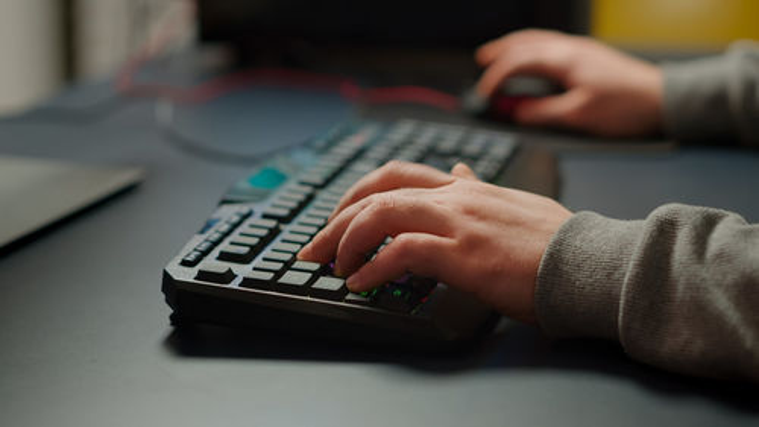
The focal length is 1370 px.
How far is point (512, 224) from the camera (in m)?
0.94
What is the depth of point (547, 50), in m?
1.47
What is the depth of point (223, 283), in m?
0.92
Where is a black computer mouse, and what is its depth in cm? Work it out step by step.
Location: (509, 96)
Edge pixels: (463, 108), (557, 82)
Apparent span = sqrt((557 - 463)^2 + (108 - 82)^2) = 98 px
True span: about 10.7 cm
Distance from the camera = focal length * true span / apparent span = 1370 * 10.7 / 98 = 149.6 cm
